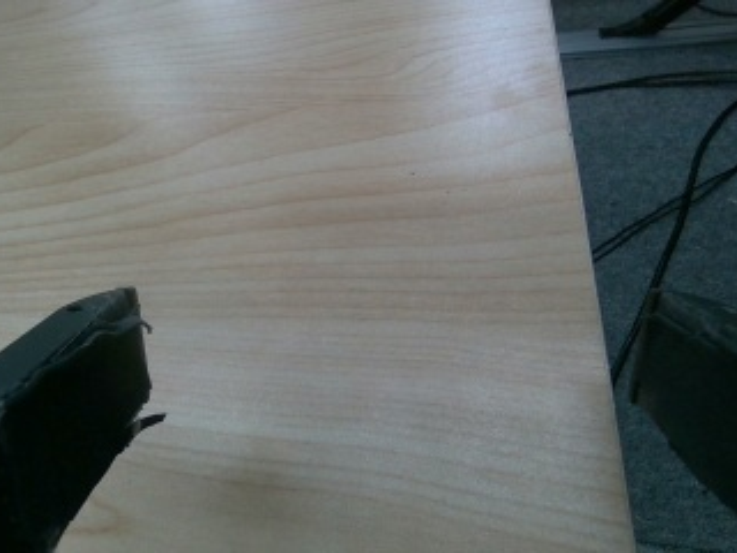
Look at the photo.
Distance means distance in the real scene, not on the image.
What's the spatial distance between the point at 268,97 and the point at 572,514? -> It's about 160 millimeters.
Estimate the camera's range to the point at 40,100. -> 207 millimeters, roughly.
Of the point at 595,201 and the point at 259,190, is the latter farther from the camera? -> No.
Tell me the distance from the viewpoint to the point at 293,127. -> It's roughly 171 millimeters from the lens.
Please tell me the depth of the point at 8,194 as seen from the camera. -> Around 175 millimeters.
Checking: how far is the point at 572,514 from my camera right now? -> Roughly 98 millimeters.
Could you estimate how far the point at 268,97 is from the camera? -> Looks like 183 millimeters.
